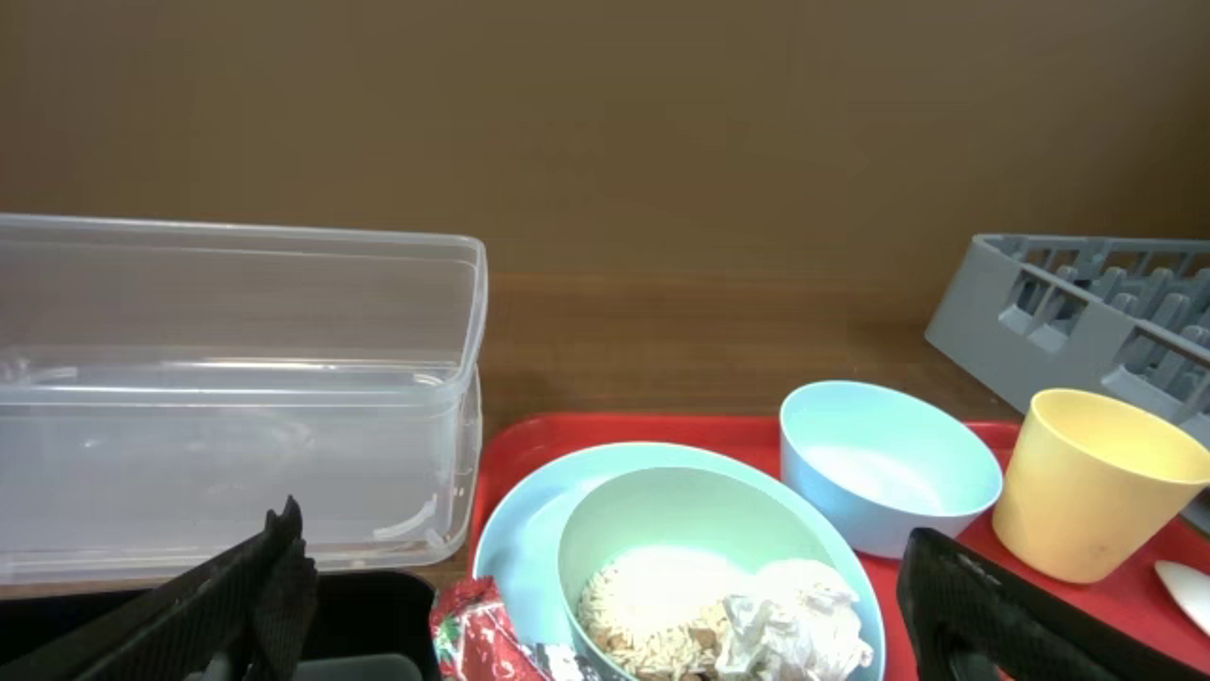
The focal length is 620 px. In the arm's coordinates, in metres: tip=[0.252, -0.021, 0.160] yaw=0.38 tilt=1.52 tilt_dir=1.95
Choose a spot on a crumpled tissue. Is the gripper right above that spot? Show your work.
Crumpled tissue: pixel (795, 615)
Going straight down, the gripper lands: below the picture
Error right in the picture ≈ 0.077 m
Error up in the picture ≈ 0.072 m
Picture right, in the arm's axes = (cos(yaw), sin(yaw)) = (cos(0.38), sin(0.38)) = (0.929, 0.371)
Picture up, in the arm's axes = (-sin(yaw), cos(yaw)) = (-0.371, 0.929)
Move = error right × picture right + error up × picture up = 0.077 × (0.929, 0.371) + 0.072 × (-0.371, 0.929) = (0.045, 0.095) m
Target = tip + move = (0.252, -0.021) + (0.045, 0.095) = (0.297, 0.074) m
Distance to move = √(0.045² + 0.095²) = 0.105 m
Lined up (within 0.02 m)? 0.105 ≥ 0.02, so no
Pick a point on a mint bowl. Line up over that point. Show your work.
Mint bowl: pixel (660, 511)
Going straight down, the gripper lands: below the picture
Error right in the picture ≈ 0.043 m
Error up in the picture ≈ 0.155 m
Picture right, in the arm's axes = (cos(yaw), sin(yaw)) = (cos(0.38), sin(0.38)) = (0.929, 0.371)
Picture up, in the arm's axes = (-sin(yaw), cos(yaw)) = (-0.371, 0.929)
Move = error right × picture right + error up × picture up = 0.043 × (0.929, 0.371) + 0.155 × (-0.371, 0.929) = (-0.018, 0.160) m
Target = tip + move = (0.252, -0.021) + (-0.018, 0.160) = (0.234, 0.139) m
Distance to move = √((-0.018)² + 0.160²) = 0.161 m
Lined up already (within 0.02 m)? 0.161 ≥ 0.02, so no
